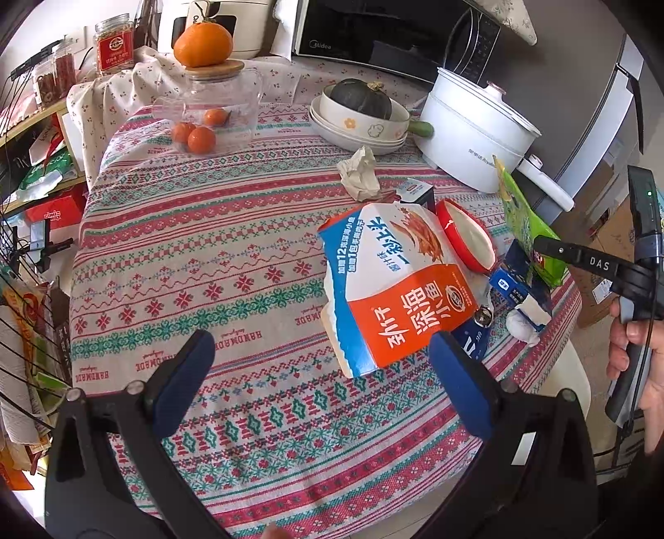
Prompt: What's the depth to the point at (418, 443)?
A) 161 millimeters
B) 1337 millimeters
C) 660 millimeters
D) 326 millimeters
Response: A

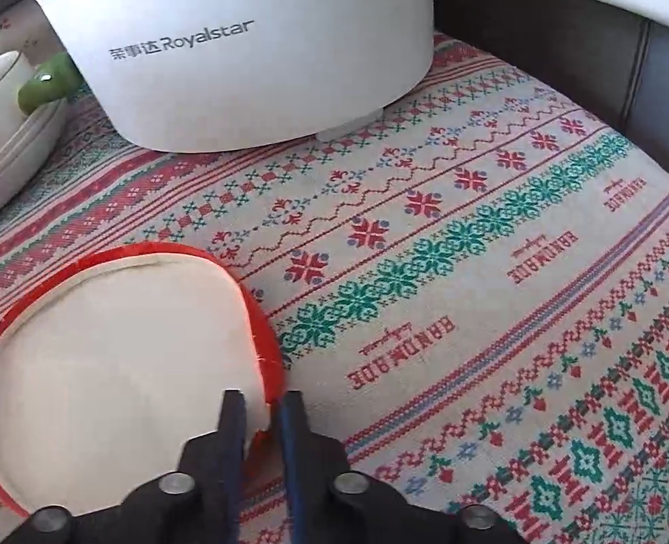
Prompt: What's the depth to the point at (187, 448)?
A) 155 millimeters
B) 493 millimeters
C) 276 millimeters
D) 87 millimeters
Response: D

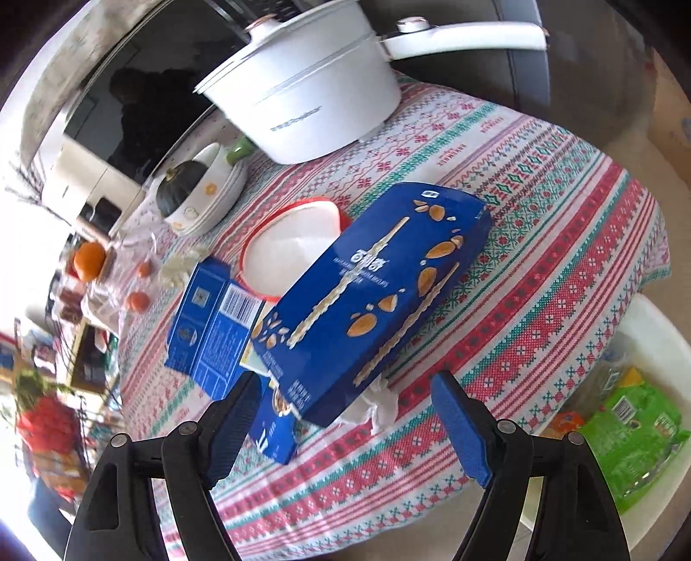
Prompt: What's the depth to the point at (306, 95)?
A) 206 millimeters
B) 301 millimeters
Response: A

